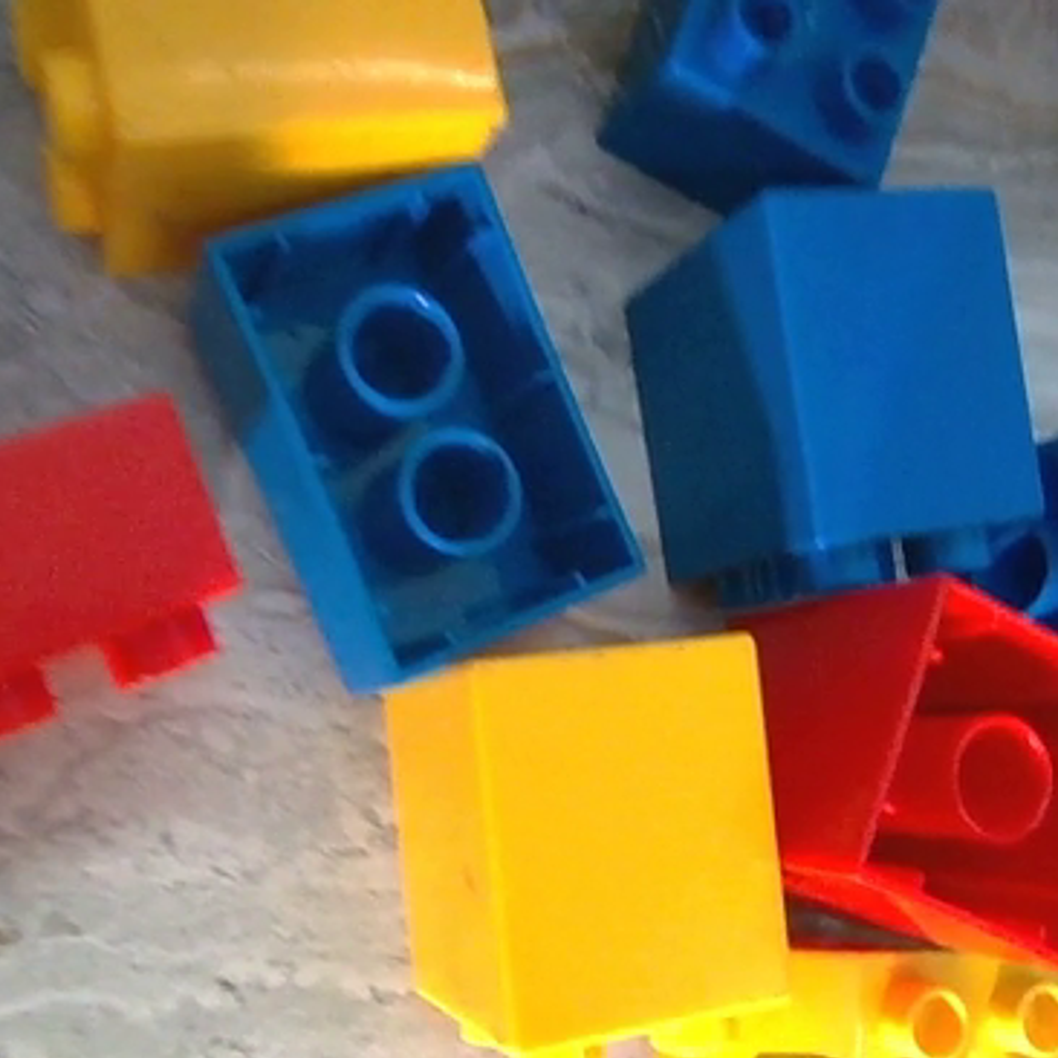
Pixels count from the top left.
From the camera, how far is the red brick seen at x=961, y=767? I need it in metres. 0.121
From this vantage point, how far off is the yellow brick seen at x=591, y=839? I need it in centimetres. 11.0
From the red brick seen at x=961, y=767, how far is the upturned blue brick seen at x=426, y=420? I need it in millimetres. 69
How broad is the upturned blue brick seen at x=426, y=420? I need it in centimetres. 3.5
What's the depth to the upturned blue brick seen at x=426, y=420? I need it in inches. 5.0
